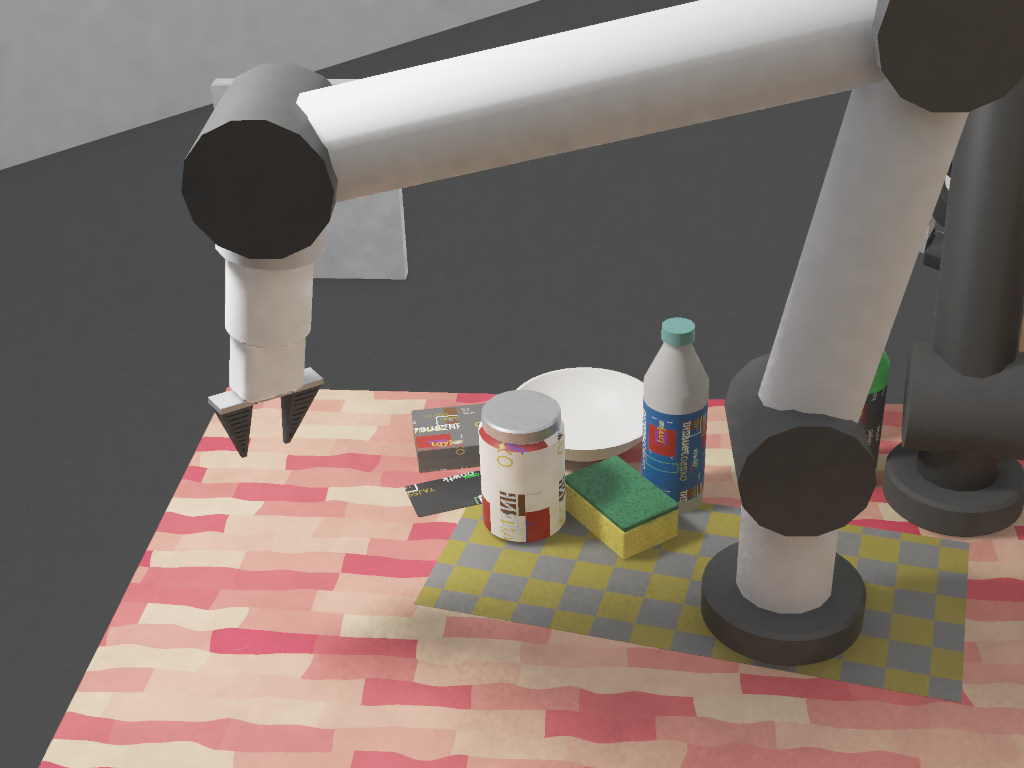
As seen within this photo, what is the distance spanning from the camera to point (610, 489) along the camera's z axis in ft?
4.399

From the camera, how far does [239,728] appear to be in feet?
3.753

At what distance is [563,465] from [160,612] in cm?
38.6

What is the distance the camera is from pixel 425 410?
4.883ft

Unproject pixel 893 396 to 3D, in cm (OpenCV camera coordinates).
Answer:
(81.1, 2.7, 302.7)

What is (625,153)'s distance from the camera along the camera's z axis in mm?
4198

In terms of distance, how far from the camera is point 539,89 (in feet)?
3.160

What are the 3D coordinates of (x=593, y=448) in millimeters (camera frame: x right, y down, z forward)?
(80, 63, 1397)

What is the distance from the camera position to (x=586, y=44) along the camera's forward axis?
96.5cm

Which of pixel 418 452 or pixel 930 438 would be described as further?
pixel 418 452

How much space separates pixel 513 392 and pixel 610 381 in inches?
8.72

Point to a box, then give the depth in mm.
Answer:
(447, 437), 1444 mm

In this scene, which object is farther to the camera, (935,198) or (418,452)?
(418,452)

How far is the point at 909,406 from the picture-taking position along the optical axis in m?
1.292

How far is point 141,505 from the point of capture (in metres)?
2.768

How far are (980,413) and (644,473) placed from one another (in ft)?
1.024

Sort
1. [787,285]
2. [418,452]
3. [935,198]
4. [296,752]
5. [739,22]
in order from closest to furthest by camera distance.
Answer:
1. [739,22]
2. [935,198]
3. [296,752]
4. [418,452]
5. [787,285]

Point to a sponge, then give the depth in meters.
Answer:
(621, 506), 1.318 meters

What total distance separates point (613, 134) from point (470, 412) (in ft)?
1.804
